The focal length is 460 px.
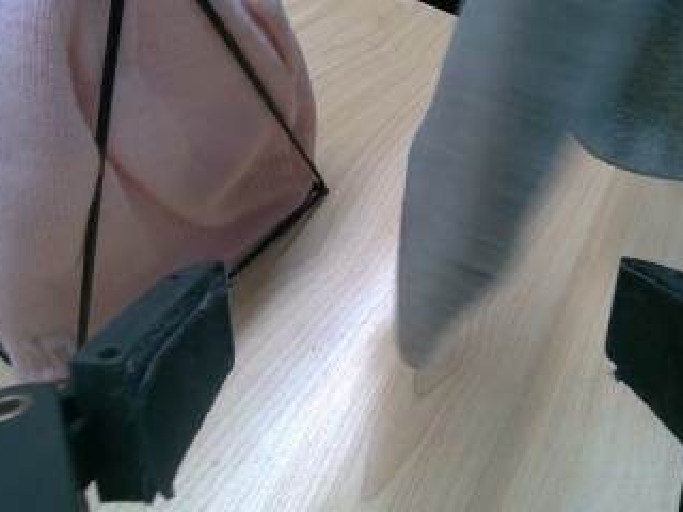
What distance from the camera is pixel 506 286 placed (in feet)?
0.933

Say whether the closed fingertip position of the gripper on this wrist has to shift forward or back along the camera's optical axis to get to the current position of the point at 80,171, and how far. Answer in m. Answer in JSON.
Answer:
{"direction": "forward", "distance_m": 0.031}

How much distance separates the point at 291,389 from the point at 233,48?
6.22 inches

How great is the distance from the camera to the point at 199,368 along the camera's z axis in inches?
3.32

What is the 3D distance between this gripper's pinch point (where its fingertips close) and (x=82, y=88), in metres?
0.110

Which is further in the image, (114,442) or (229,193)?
(229,193)

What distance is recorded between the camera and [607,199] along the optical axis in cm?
34.1

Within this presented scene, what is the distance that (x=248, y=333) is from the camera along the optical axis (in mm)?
252

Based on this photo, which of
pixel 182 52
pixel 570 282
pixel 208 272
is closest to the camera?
pixel 208 272

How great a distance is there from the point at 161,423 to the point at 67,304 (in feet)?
0.467

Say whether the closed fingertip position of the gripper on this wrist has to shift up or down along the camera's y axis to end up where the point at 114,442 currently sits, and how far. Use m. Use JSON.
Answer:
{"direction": "down", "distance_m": 0.018}

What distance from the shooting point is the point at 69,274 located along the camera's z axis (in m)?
0.175

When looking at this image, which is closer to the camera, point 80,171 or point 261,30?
point 80,171

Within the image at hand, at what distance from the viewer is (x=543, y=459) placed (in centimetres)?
22.1

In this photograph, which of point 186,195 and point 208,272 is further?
point 186,195

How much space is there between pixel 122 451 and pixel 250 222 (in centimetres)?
21.7

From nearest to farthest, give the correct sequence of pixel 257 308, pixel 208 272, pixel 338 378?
pixel 208 272
pixel 338 378
pixel 257 308

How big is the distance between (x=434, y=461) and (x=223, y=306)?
6.55 inches

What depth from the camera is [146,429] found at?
6.7 cm

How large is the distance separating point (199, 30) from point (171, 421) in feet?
0.464

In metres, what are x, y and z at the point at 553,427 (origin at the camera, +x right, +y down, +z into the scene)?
(0.110, 0.089, 0.231)

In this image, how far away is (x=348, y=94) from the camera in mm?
390

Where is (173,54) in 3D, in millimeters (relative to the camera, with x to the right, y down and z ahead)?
(-58, -70, 164)

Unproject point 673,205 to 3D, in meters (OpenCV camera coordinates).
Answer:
(0.259, -0.039, 0.344)

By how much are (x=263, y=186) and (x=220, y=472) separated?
150 millimetres

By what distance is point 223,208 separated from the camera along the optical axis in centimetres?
24.6

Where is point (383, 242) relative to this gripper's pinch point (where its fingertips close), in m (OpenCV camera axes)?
(0.010, -0.016, 0.185)
